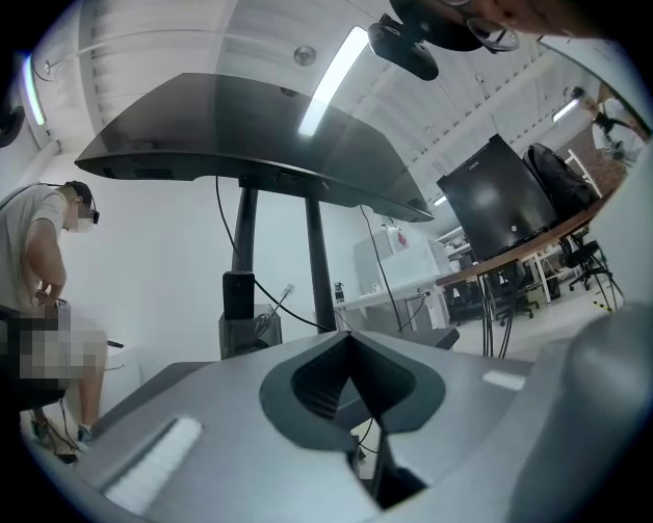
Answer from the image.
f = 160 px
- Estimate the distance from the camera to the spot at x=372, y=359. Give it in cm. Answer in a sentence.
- The estimated depth of the spot at x=372, y=359 from the camera is 6.2 cm.
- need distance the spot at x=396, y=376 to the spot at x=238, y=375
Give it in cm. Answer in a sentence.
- The spot at x=396, y=376 and the spot at x=238, y=375 sit about 5.7 cm from each other.
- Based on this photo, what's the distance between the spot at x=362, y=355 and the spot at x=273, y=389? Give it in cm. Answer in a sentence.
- As the crow flies, the spot at x=362, y=355 to the spot at x=273, y=389 is 4.5 cm.
